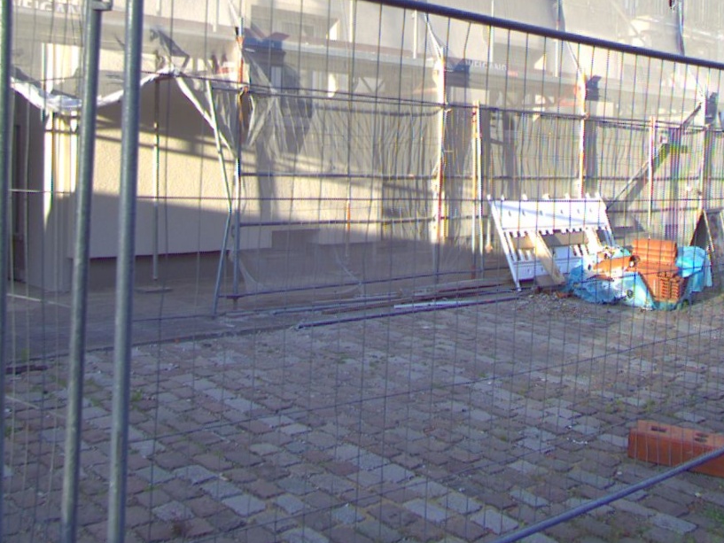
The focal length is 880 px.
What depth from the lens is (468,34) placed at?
12006mm

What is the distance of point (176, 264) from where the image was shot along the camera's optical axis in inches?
373

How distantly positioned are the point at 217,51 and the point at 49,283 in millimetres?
2953

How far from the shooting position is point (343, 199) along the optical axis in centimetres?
1083

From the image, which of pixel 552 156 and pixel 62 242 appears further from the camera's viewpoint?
pixel 552 156

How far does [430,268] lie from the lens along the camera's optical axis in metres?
9.40

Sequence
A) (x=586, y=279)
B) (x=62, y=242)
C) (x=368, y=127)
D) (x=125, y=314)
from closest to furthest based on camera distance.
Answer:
(x=125, y=314)
(x=62, y=242)
(x=586, y=279)
(x=368, y=127)

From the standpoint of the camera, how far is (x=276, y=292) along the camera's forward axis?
26.7 ft

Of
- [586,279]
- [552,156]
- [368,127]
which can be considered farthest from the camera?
[552,156]

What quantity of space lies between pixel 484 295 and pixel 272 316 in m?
2.55

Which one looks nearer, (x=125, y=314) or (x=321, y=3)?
(x=125, y=314)

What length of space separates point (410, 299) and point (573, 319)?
154cm

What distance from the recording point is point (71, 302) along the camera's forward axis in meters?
7.99

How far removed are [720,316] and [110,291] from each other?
5.98 m

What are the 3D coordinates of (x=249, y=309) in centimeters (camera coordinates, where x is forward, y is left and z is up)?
(772, 99, -32)

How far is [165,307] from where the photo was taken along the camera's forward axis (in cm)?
786

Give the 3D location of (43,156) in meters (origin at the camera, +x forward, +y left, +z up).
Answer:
(8.75, 3.23, 1.12)

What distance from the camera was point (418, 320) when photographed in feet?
26.0

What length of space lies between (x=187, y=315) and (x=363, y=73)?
408cm

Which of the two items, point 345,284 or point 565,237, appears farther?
point 565,237

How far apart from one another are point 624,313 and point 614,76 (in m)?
4.36

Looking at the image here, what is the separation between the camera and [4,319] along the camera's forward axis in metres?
7.08

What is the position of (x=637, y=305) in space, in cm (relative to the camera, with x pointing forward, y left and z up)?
(922, -283, -32)
